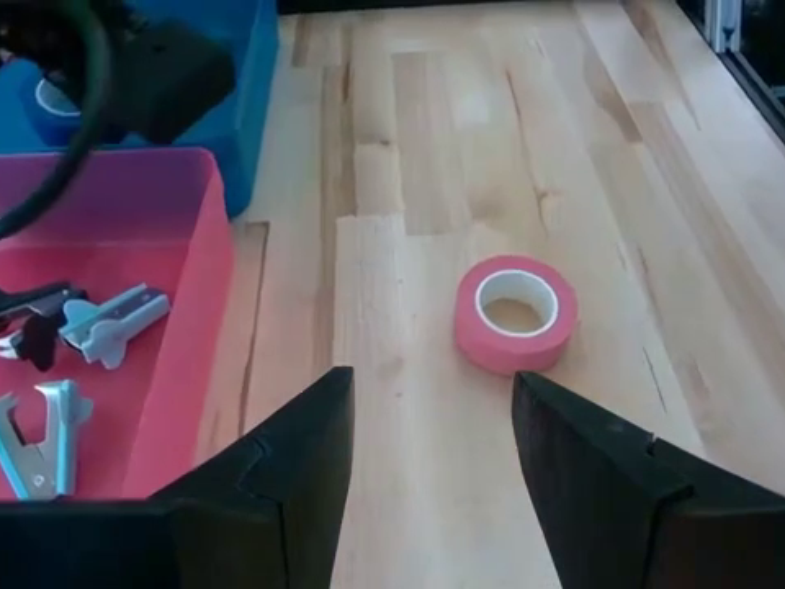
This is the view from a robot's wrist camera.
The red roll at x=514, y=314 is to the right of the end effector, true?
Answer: Yes.
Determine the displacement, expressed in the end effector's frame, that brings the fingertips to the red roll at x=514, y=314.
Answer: Right: 6.1cm, down: 5.3cm, forward: 17.8cm.
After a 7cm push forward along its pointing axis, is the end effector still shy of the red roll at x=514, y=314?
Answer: Yes.
